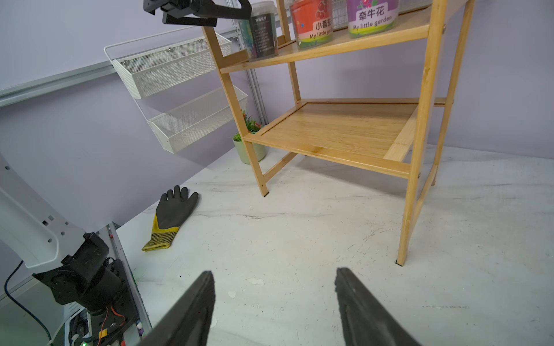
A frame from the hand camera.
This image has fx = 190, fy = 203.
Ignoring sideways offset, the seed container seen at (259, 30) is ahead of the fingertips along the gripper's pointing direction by 0.309 meters.
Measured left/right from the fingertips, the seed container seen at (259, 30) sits 0.026 meters to the left.
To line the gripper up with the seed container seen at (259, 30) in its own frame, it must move 0.134 meters up.
